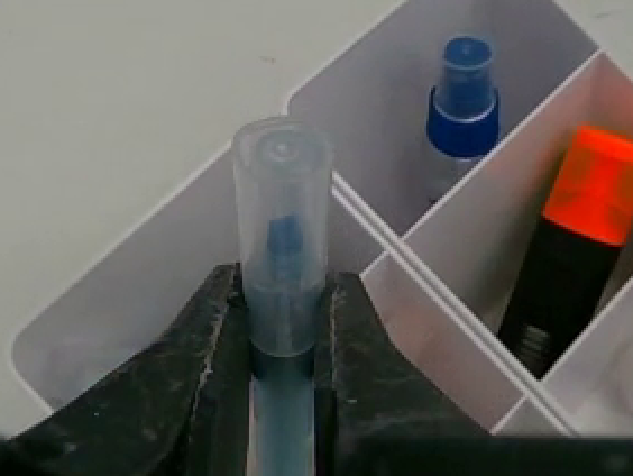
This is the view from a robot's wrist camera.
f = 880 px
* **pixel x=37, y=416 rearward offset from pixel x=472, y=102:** 3.8 inches
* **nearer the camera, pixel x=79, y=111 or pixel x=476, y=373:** pixel x=476, y=373
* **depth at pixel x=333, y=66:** 10.0 inches
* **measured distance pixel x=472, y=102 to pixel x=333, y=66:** 1.7 inches
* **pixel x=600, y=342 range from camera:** 10.4 inches
